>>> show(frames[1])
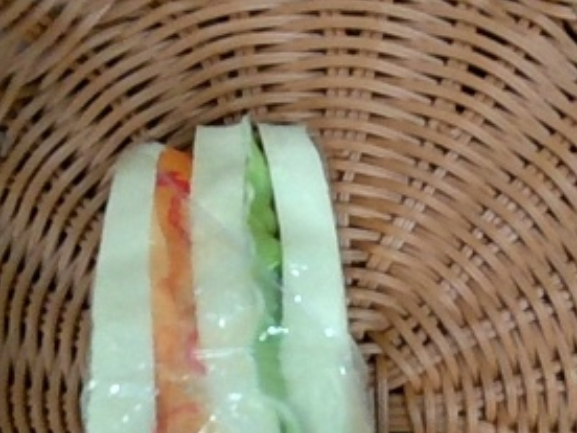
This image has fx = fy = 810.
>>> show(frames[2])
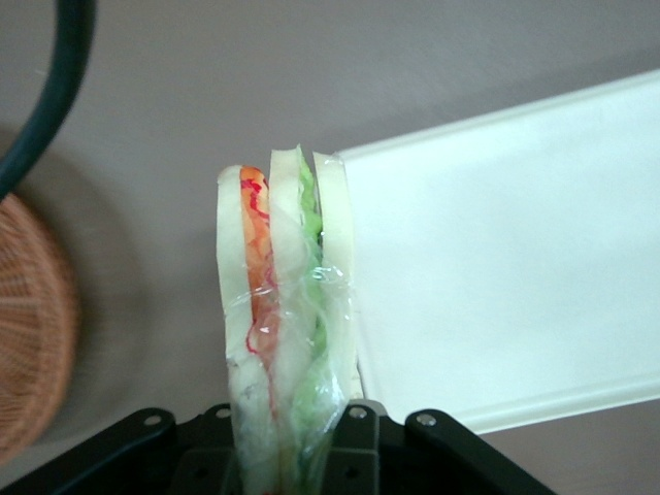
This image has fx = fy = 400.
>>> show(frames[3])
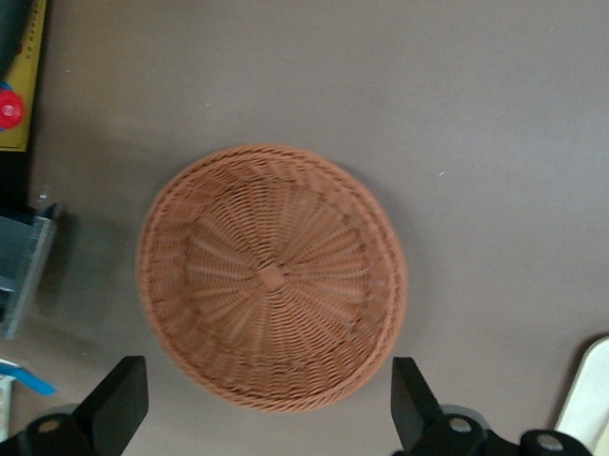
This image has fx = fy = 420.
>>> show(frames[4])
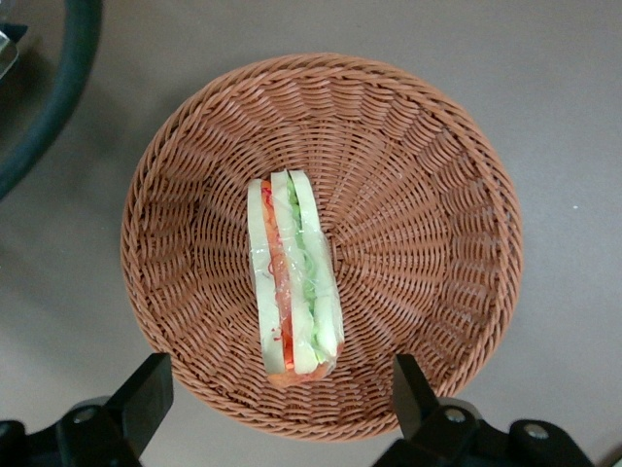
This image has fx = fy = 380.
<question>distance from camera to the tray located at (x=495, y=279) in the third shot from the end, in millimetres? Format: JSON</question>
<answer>{"answer_mm": 334}</answer>
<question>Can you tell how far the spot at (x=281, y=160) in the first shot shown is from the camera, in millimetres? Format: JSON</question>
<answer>{"answer_mm": 176}</answer>
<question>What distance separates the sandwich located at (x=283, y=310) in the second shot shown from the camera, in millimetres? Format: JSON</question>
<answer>{"answer_mm": 109}</answer>
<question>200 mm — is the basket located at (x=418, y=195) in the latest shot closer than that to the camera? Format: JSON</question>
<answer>{"answer": false}</answer>
